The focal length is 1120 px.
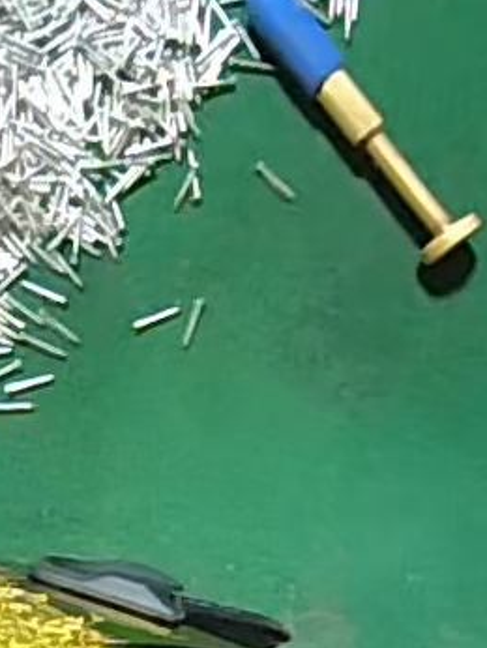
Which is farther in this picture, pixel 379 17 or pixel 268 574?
pixel 379 17

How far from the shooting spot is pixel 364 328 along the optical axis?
27.9 cm

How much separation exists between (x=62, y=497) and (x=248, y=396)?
0.169 feet

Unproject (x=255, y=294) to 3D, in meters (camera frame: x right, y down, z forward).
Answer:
(0.003, -0.007, 0.277)

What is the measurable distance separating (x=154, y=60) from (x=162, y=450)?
0.10m

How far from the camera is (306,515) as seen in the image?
0.884ft

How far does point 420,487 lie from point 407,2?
0.396 ft

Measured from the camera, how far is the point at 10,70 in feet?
0.91

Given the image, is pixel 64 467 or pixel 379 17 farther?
pixel 379 17

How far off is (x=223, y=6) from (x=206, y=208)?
1.98 inches

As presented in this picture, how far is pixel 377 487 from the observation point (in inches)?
10.72

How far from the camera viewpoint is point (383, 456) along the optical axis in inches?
10.79

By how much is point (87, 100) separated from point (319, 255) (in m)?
0.07

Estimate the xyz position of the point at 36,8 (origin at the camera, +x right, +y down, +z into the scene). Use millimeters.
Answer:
(-51, -76, 281)

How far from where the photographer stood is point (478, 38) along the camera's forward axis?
11.61 inches

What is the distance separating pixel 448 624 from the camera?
10.48 inches

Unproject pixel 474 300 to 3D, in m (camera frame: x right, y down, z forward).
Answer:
(0.057, -0.005, 0.283)

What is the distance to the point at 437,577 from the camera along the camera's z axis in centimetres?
26.9

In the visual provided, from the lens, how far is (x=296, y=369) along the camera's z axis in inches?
10.83

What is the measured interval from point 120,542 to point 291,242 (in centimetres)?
8.5
